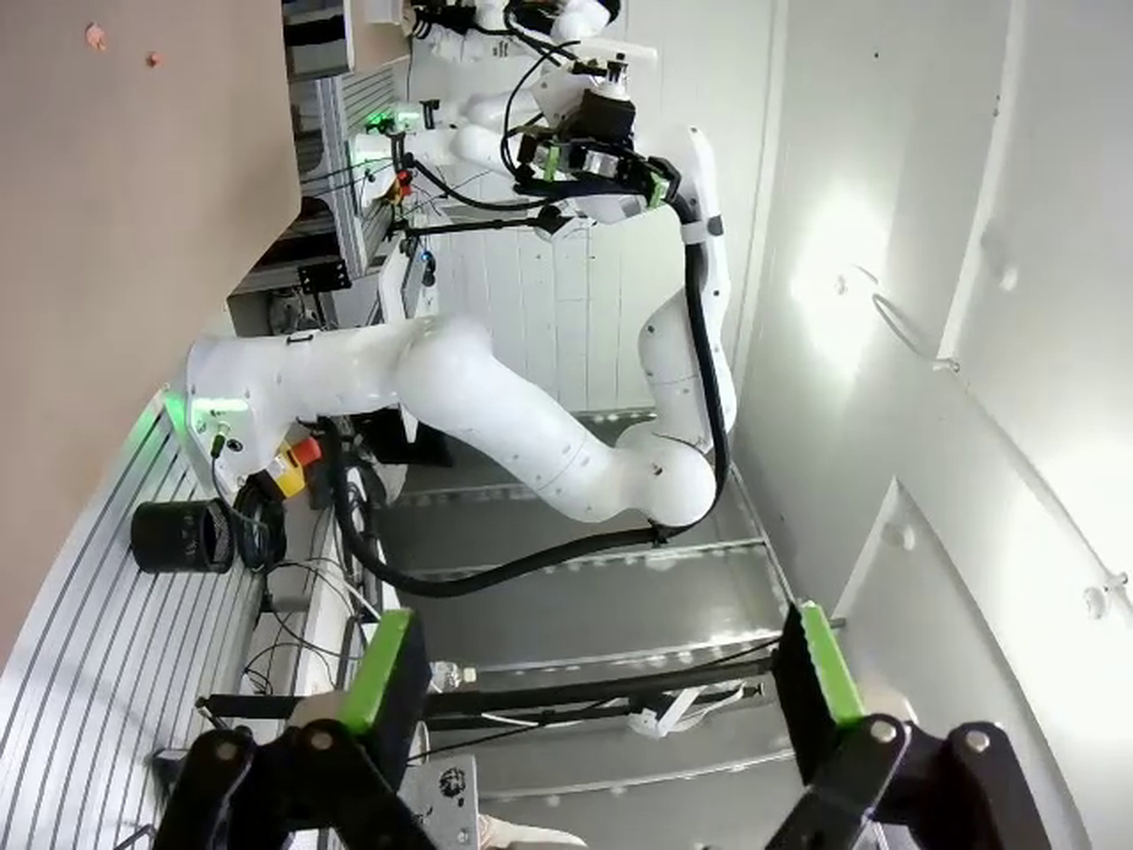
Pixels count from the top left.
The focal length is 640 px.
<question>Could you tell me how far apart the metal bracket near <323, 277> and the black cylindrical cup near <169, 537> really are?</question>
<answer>133.3 cm.</answer>
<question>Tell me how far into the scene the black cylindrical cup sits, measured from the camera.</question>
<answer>58.3 cm.</answer>
